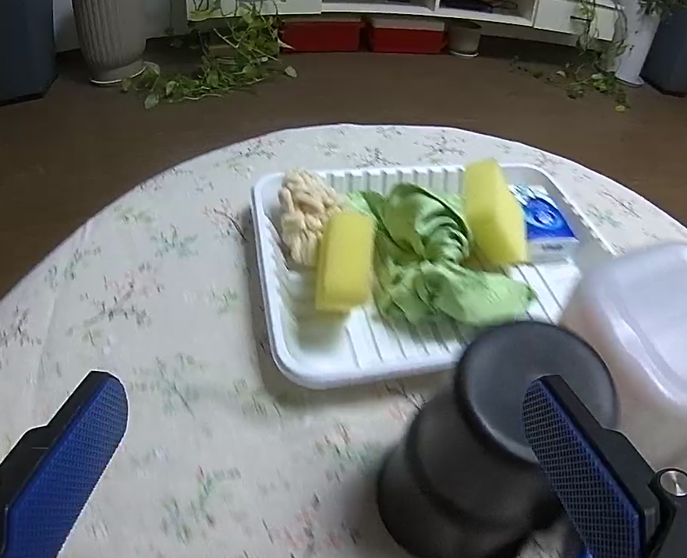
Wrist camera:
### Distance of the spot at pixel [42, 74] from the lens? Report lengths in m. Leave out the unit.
1.470

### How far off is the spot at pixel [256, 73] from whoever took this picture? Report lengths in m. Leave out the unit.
1.601

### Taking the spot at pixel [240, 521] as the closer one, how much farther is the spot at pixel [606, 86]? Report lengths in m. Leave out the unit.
1.713

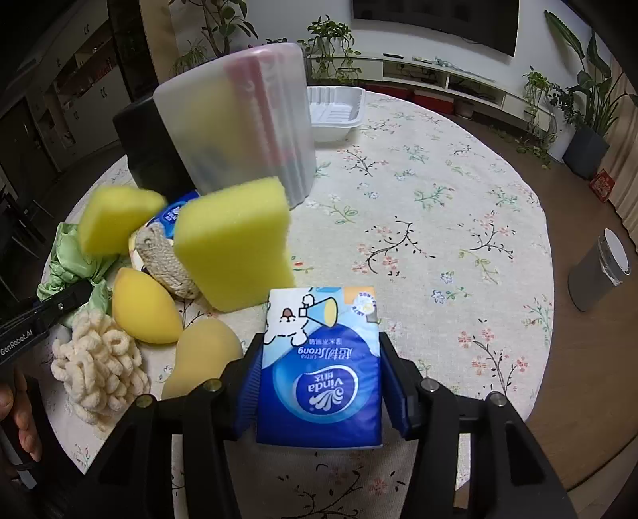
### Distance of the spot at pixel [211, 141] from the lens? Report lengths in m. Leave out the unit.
0.136

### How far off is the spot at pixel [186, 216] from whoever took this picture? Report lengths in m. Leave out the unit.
0.098

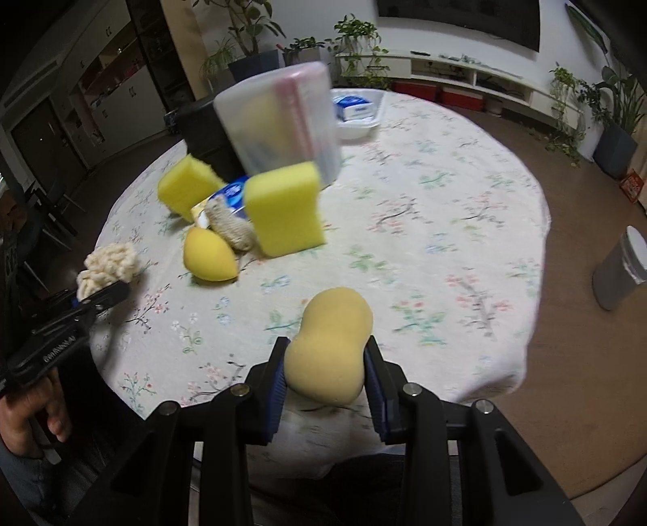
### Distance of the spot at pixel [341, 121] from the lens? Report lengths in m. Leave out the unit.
0.340

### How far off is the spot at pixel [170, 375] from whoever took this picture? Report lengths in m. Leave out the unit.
0.156

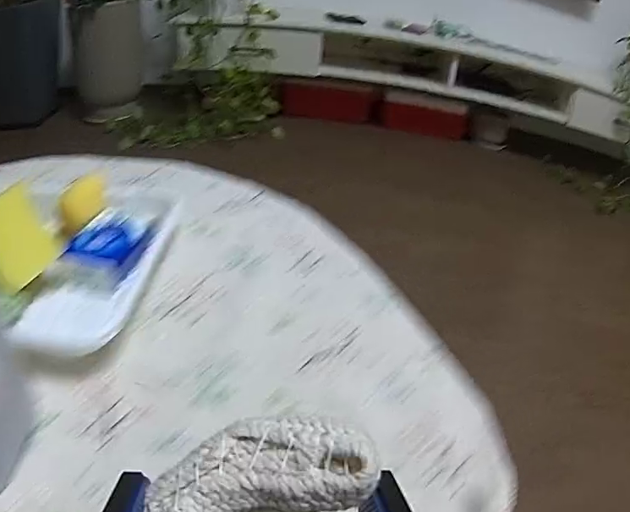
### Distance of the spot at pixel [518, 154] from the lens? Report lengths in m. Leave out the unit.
2.036

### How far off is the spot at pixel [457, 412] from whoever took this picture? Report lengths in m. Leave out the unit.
0.306

